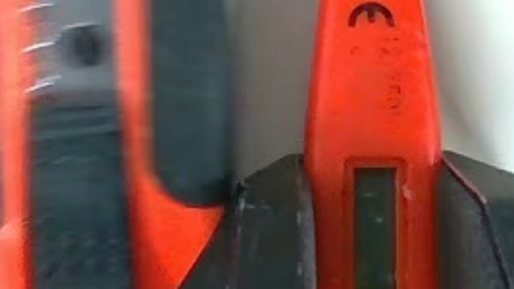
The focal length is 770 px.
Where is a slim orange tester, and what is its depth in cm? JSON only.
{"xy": [370, 43], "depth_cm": 9.1}
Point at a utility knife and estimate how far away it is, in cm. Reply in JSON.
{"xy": [60, 64], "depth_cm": 8.8}
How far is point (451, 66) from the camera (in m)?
0.106
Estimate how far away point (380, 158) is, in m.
0.091
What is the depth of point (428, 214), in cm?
9.1
